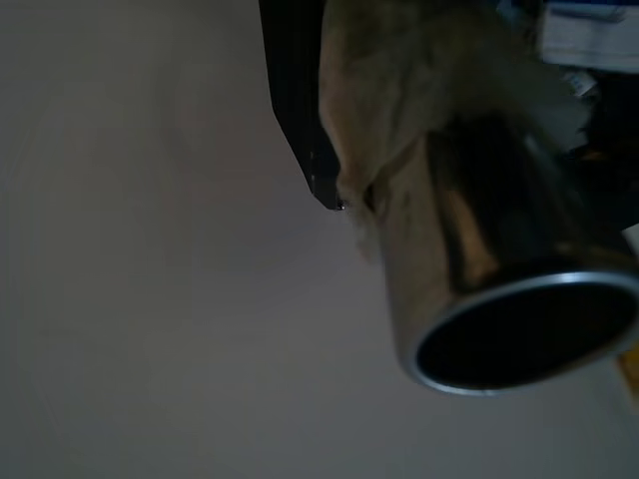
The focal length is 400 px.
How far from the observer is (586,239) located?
0.047 metres

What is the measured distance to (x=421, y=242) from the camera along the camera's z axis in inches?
1.99

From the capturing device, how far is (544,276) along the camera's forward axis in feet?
0.144

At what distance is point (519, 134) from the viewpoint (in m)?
0.052

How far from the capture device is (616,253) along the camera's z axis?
4.8 centimetres

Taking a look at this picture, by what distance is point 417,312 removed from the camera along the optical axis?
5.0 cm

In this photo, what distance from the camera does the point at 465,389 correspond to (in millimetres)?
62

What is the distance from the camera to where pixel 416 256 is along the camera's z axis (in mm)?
51
